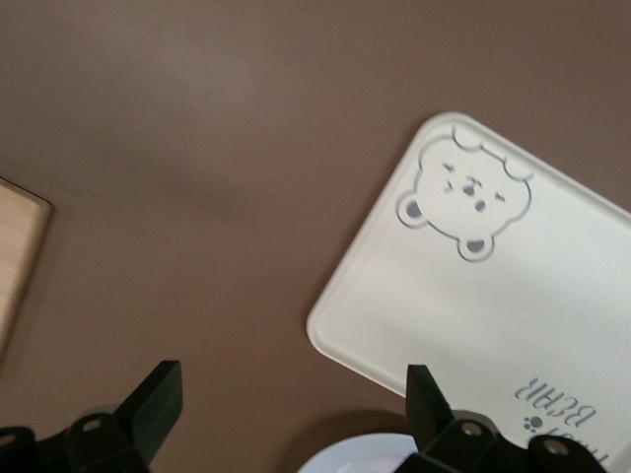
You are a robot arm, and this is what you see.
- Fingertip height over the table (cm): 22.3
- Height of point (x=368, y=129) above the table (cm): 0.0
